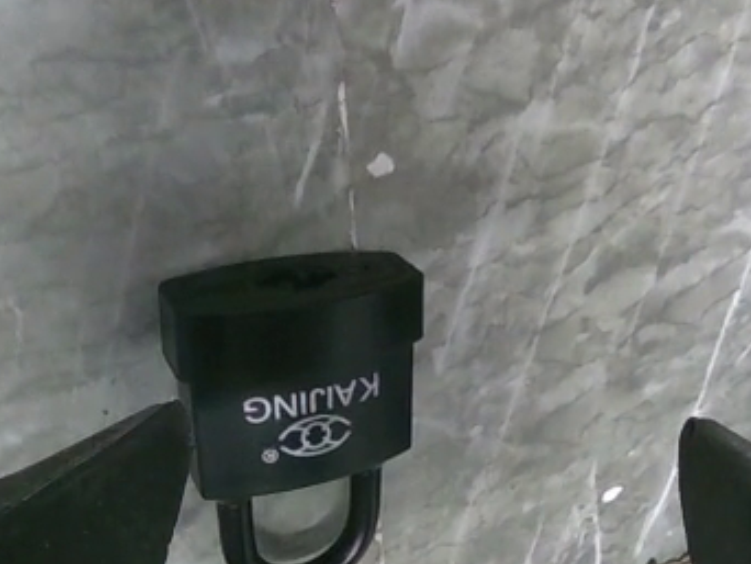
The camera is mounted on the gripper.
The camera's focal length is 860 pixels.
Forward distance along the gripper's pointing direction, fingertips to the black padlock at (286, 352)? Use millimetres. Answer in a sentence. Moving straight along its axis, the tool tip reaches the level of the black padlock at (286, 352) after 30 millimetres.
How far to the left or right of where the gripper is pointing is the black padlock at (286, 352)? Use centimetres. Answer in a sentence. The side-to-side move that centers the gripper on the black padlock at (286, 352) is 3 centimetres to the left.
